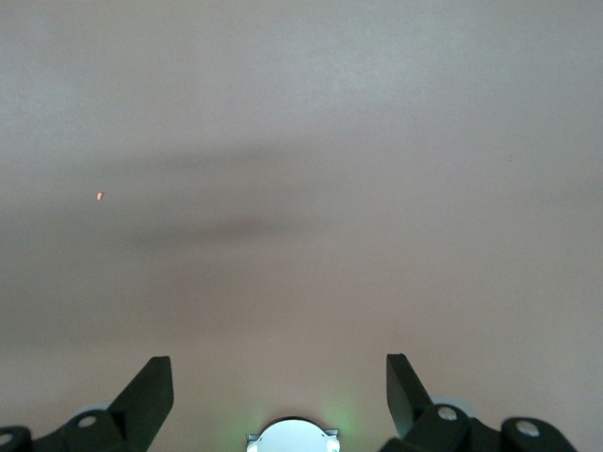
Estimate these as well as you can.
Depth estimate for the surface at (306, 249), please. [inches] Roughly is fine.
24

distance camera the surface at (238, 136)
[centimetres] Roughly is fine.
55

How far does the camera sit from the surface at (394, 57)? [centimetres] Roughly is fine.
52

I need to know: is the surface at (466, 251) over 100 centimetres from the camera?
No.

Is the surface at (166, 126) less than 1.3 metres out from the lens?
Yes.

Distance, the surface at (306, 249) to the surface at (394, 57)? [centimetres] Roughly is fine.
32

